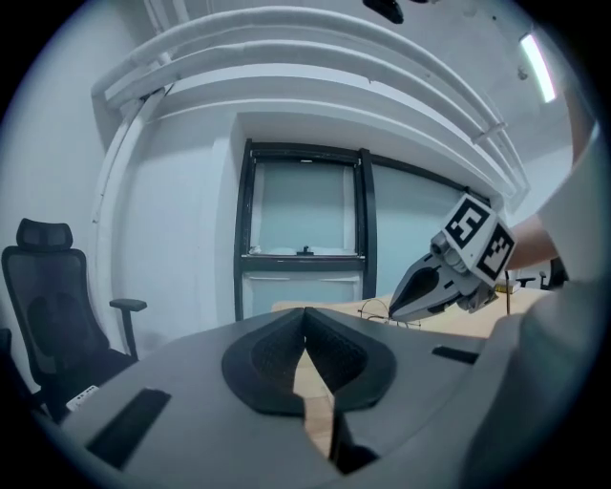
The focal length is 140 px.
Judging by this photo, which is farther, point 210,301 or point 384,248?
point 384,248

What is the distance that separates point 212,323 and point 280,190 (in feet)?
3.085

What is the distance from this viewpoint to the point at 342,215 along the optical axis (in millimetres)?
1065

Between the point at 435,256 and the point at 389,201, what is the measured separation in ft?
3.757

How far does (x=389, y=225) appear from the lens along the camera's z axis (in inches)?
43.52

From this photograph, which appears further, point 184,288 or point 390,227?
point 390,227

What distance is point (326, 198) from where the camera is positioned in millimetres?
1058

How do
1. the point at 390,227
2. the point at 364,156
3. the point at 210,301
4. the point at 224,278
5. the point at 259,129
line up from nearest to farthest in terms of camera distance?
the point at 210,301 → the point at 224,278 → the point at 259,129 → the point at 364,156 → the point at 390,227

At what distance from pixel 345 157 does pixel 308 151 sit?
28.4cm

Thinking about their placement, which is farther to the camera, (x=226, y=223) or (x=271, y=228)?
(x=271, y=228)

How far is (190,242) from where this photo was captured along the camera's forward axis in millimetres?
604

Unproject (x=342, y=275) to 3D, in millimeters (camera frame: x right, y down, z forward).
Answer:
(275, 244, 1001)

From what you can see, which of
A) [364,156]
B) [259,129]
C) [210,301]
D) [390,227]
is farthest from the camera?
[390,227]

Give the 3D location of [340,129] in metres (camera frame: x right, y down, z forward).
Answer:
(0.248, -0.768, 0.822)

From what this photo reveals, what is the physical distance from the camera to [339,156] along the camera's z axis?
0.998 metres

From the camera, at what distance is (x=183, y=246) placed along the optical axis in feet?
1.974

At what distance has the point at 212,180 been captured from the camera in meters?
0.621

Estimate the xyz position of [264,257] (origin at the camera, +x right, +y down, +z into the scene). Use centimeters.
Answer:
(-25.5, 10.3, 91.9)

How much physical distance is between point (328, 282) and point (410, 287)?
0.838m

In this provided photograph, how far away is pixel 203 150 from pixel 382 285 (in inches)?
61.32

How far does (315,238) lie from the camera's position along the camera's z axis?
1037 mm

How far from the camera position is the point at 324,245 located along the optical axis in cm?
104.1

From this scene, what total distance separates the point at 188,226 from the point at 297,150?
88.3 centimetres
